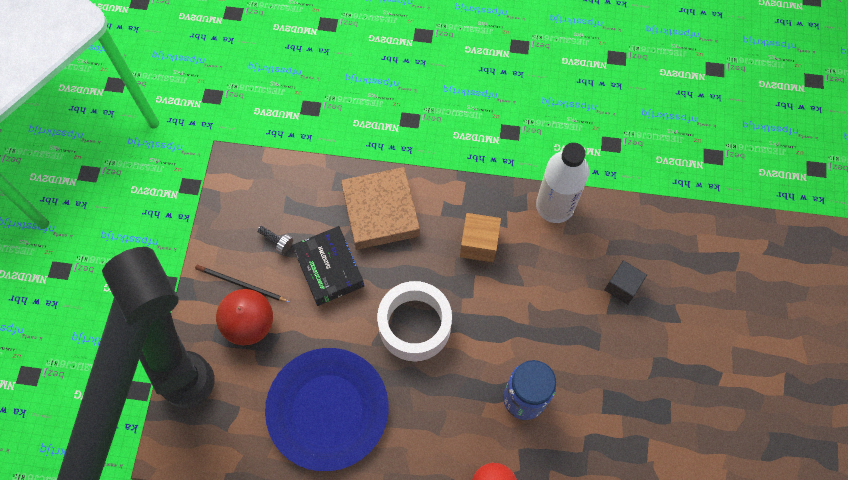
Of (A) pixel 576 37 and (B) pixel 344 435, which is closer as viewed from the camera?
(B) pixel 344 435

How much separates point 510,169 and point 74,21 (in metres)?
1.098

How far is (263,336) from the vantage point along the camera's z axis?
1.227 meters

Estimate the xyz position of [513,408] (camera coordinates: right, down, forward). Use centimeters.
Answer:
(11.8, 22.3, 118.1)

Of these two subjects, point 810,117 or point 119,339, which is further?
point 810,117

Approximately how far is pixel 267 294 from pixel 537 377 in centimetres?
40.8

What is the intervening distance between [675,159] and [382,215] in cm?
127.8

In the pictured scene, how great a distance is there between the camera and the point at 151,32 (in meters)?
2.473

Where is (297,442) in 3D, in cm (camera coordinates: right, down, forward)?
(-17.0, 27.2, 120.0)

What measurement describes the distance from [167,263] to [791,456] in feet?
5.075

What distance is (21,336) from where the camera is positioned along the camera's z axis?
215.9 cm

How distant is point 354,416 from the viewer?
1.218m

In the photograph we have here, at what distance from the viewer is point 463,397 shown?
4.044 ft

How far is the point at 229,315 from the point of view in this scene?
1.201 meters

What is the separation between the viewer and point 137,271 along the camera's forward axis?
888 mm

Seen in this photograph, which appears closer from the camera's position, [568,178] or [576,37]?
[568,178]

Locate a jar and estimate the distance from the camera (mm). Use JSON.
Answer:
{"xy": [529, 390], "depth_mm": 1121}

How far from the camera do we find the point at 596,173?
232.4 centimetres
